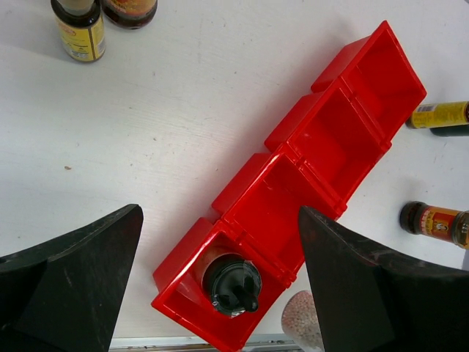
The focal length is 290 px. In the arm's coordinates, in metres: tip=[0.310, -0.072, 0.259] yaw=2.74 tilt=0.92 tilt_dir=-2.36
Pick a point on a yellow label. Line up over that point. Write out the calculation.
Yellow label: pixel (83, 43)
Going straight down, the gripper lands at: (143, 181)
Error right in the image ≈ -0.063 m
Error up in the image ≈ 0.136 m
Image right, in the arm's axes = (cos(yaw), sin(yaw)) = (cos(2.74), sin(2.74)) = (-0.920, 0.391)
Image up, in the arm's axes = (-sin(yaw), cos(yaw)) = (-0.391, -0.920)
Move = error right × image right + error up × image up = -0.063 × (-0.920, 0.391) + 0.136 × (-0.391, -0.920) = (0.005, -0.150) m
New position = tip + move = (0.310, -0.072) + (0.005, -0.150) = (0.315, -0.222) m
Length of the move = √(0.005² + (-0.150)²) = 0.150 m
Lined up before the move (within 0.02 m)? 0.150 ≥ 0.02, so no
